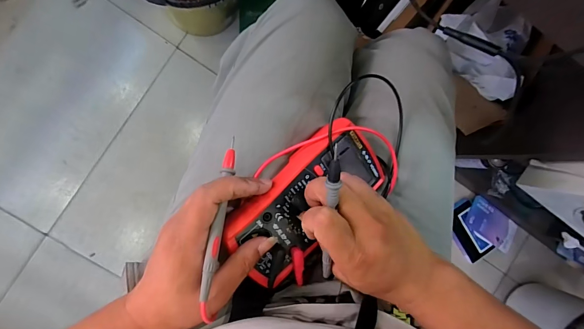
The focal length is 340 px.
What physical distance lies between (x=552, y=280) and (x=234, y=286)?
1.144 m

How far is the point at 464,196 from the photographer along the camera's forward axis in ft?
3.317

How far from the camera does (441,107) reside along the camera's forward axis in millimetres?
398

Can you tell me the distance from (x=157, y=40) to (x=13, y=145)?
0.445m

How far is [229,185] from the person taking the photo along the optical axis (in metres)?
0.280

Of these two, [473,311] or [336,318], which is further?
[336,318]

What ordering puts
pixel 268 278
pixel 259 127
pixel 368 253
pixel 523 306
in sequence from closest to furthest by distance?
pixel 368 253
pixel 268 278
pixel 259 127
pixel 523 306

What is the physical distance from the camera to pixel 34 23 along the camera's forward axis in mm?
858

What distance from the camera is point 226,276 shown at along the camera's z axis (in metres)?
0.286

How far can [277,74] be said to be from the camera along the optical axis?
1.214 feet

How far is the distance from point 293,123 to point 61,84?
802 millimetres

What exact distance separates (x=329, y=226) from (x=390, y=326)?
0.533ft

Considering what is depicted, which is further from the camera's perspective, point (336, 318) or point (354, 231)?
point (336, 318)

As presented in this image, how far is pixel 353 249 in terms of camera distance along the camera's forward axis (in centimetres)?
27.0

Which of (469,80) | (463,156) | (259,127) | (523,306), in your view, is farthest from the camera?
(523,306)

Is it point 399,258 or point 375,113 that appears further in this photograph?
point 375,113

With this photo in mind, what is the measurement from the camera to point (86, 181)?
0.878 m

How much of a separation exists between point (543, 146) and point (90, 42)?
1.077 meters

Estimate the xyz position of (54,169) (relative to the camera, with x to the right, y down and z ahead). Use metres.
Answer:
(-0.607, 0.013, 0.860)

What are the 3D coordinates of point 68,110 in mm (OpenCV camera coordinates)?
(-578, -138, 869)

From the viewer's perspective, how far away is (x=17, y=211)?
84.5 cm

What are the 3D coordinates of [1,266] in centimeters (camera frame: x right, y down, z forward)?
(-73.1, 25.7, 84.8)

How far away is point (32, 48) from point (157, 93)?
0.321 metres
